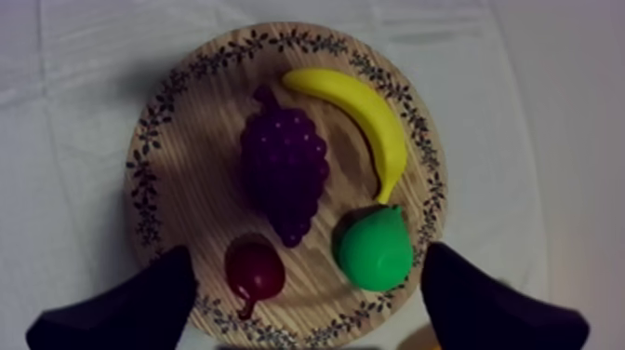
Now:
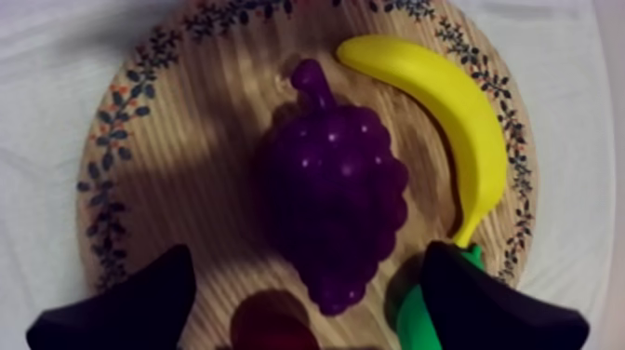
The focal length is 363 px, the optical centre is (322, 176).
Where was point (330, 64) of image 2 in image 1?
[279, 89]
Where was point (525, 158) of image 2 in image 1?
[429, 142]
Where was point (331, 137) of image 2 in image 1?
[277, 127]
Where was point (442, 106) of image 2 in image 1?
[351, 106]
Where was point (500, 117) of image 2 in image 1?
[404, 114]
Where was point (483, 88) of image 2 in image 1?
[388, 95]
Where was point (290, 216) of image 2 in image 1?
[258, 173]
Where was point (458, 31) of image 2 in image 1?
[366, 58]
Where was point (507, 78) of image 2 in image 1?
[407, 86]
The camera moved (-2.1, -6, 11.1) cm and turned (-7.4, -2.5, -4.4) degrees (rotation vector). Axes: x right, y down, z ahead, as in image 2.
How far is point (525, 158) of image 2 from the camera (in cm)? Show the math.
Match in image 1: (429, 142)
Lens distortion: too large to triangulate
Depth ≈ 24.3 cm
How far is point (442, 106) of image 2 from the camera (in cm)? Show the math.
Match in image 1: (351, 106)
Lens distortion: too large to triangulate
Depth ≈ 19.1 cm
